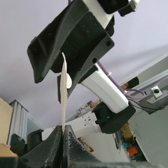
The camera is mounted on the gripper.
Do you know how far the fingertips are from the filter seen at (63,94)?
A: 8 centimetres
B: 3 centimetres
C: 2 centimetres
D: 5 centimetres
B
